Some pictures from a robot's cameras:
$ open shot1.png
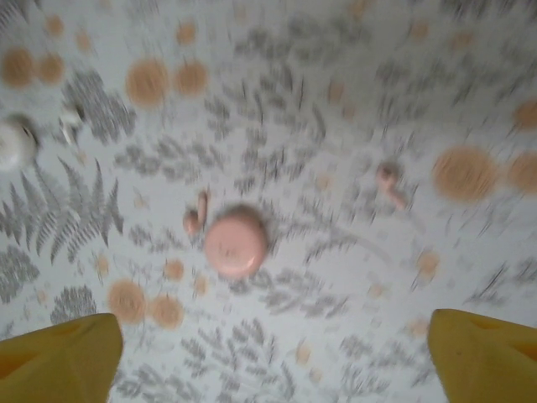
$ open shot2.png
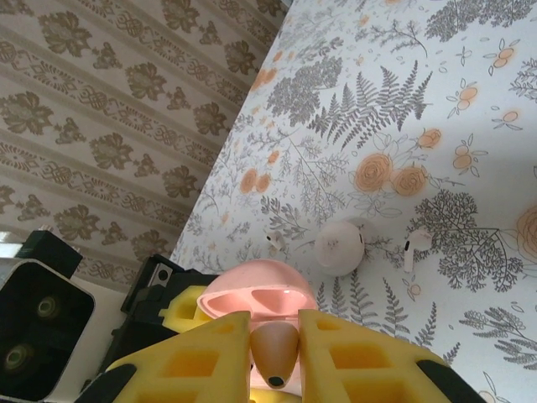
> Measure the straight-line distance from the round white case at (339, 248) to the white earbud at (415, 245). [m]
0.063 m
